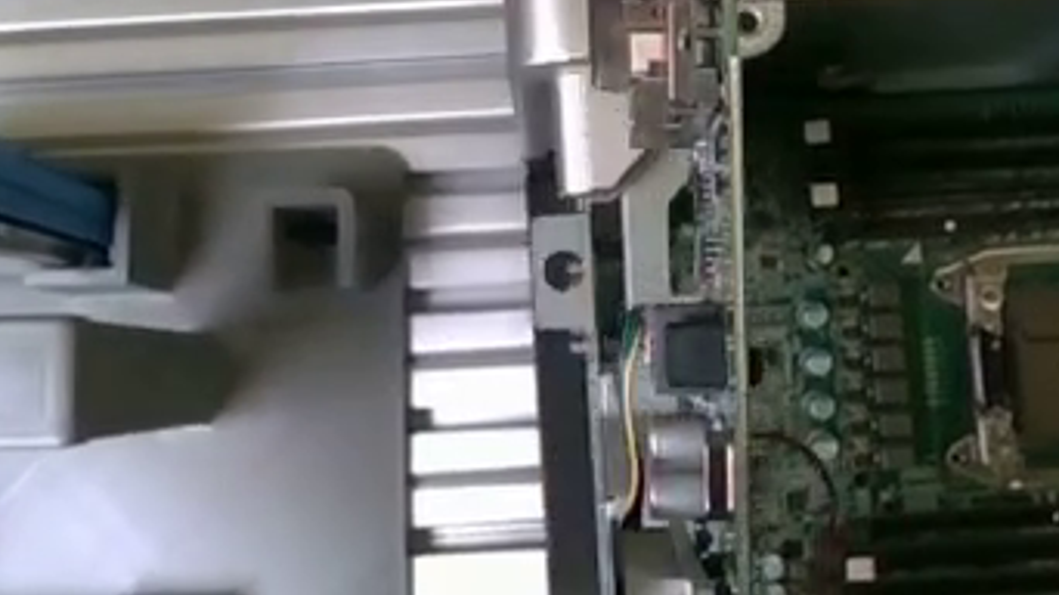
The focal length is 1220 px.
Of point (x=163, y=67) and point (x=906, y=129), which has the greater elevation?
Point (x=906, y=129)
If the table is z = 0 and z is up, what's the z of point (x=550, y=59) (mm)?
168 millimeters
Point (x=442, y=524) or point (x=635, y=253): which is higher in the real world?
Point (x=635, y=253)
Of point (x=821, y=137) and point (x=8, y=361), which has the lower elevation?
Point (x=821, y=137)
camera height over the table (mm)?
414 millimeters
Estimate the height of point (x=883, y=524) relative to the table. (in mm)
22 millimeters
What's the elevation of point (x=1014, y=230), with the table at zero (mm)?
19 millimeters
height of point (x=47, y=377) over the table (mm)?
147 millimeters
